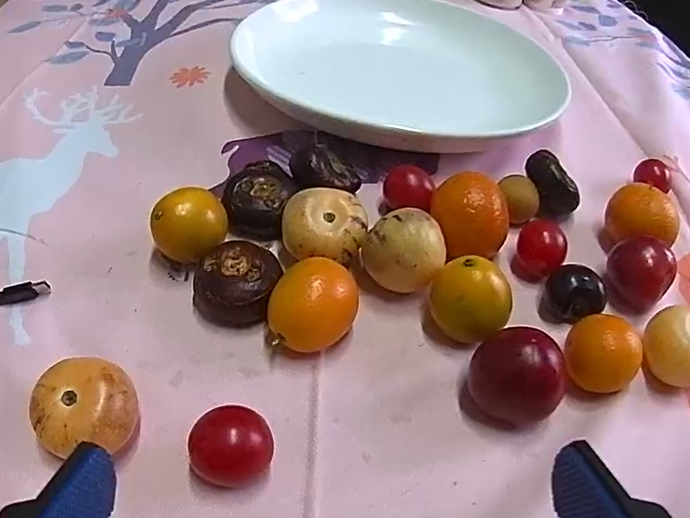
(1) Tell me the distance from the camera to the red cherry tomato located at (409, 184). Use inches. Just the number.
Solution: 10.9
(2) Is the small red tomato located at (232, 442)'s width bigger than 0.7 in?
Solution: Yes
(3) I'd like the distance from the camera to the white plate. Use inches. Just the number.
Solution: 15.5
(4) Find the depth of the small red tomato located at (232, 442). Use inches. Just the number.
Solution: 7.0
